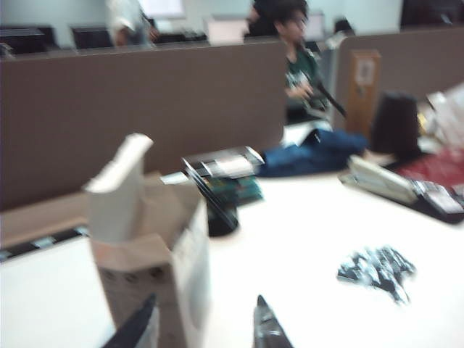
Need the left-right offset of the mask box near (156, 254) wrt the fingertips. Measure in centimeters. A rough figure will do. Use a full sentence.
The lateral move that lines the hand up with the mask box near (156, 254) is 7 cm to the left.
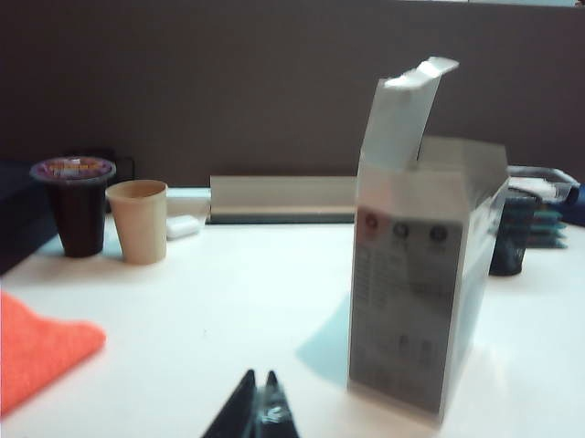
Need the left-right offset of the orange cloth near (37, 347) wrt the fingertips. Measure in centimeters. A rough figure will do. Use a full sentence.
The lateral move that lines the hand up with the orange cloth is 23 cm to the left.
